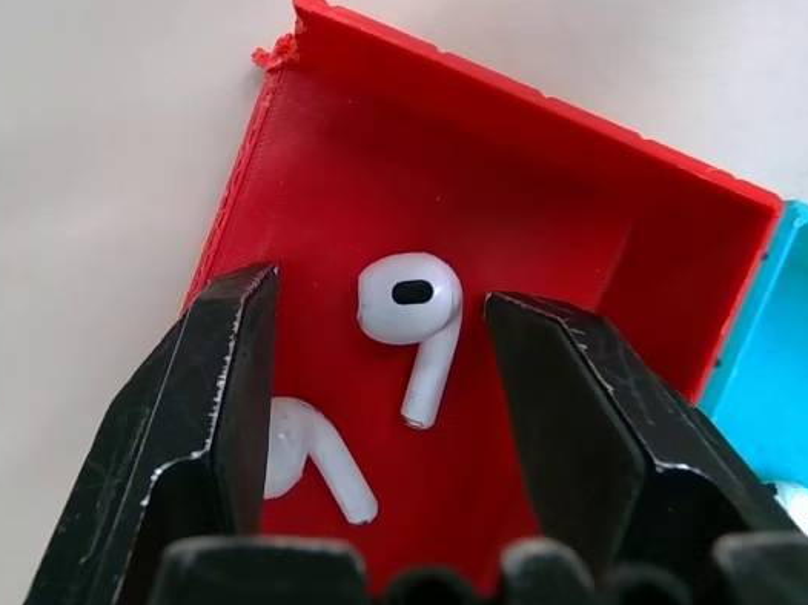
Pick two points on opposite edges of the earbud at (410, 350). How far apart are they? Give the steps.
Real span ≈ 3.1 cm
Endpoints: (410, 254), (410, 424)
Apparent span = 424 - 254 = 170 px
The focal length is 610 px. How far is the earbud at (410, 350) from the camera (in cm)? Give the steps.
Distance = focal length × real span / apparent span = 610 × 3.1 / 170 = 11.1 cm
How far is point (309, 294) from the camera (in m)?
0.11
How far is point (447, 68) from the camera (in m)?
0.08
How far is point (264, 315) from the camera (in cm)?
8.4
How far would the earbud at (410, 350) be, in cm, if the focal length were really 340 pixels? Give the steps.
Distance = focal length × real span / apparent span = 340 × 3.1 / 170 = 6.2 cm
